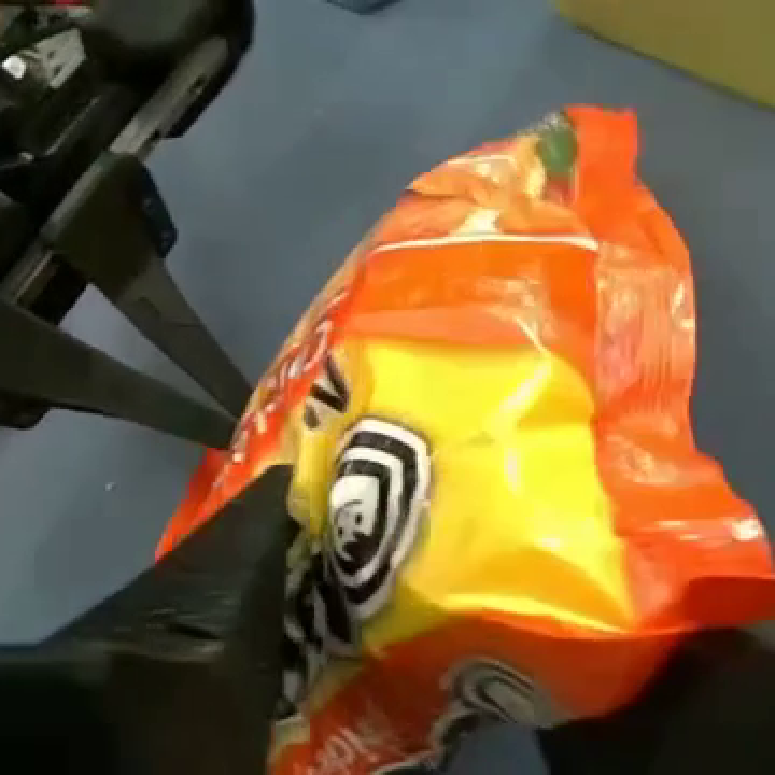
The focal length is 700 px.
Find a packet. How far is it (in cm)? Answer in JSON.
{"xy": [532, 537], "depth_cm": 6.8}
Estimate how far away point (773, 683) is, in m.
0.047
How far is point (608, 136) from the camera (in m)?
0.104
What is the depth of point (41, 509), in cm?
24.9
